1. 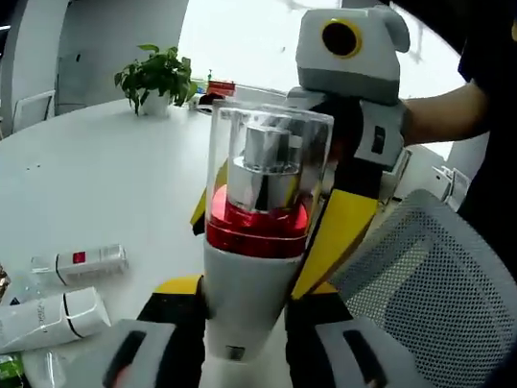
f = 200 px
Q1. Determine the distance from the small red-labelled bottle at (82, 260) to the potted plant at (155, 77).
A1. Around 78.2 centimetres.

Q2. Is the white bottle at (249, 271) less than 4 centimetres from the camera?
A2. No.

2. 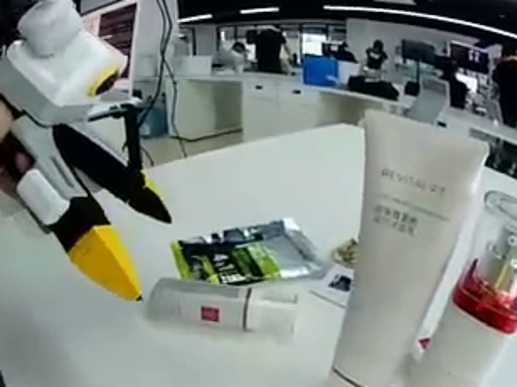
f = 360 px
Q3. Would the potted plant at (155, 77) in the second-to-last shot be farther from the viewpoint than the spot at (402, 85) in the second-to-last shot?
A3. No.

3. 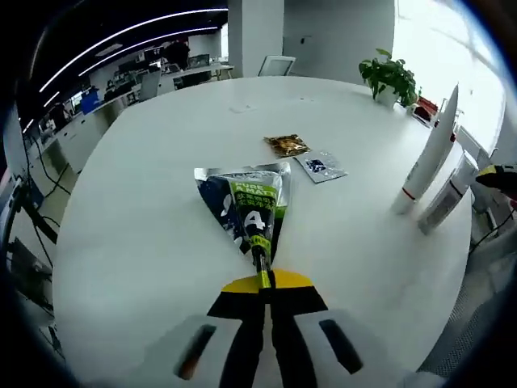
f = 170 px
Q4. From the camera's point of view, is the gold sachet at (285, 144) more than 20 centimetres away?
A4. Yes.

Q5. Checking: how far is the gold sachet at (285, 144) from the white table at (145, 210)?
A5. Around 23.2 centimetres.

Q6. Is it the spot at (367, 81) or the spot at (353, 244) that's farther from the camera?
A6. The spot at (367, 81).

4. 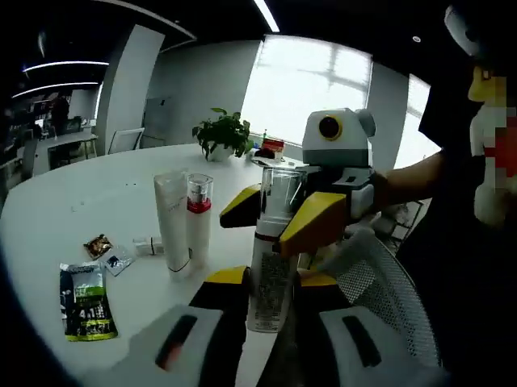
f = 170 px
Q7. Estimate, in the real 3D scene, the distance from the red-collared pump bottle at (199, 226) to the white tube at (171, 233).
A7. Around 5.5 centimetres.

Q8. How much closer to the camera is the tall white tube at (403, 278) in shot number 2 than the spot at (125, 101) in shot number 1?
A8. 85.5 centimetres.

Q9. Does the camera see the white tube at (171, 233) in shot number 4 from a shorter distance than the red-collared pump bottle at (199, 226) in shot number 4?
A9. Yes.

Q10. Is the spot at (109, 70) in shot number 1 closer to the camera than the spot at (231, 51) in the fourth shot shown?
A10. Yes.

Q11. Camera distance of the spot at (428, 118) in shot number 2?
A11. Around 193.9 centimetres.

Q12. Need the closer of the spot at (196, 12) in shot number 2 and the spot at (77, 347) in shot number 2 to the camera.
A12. The spot at (77, 347) in shot number 2.

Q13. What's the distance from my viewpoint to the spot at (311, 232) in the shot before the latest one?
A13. Around 16.6 centimetres.

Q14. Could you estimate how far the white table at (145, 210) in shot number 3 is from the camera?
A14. Around 17.8 centimetres.

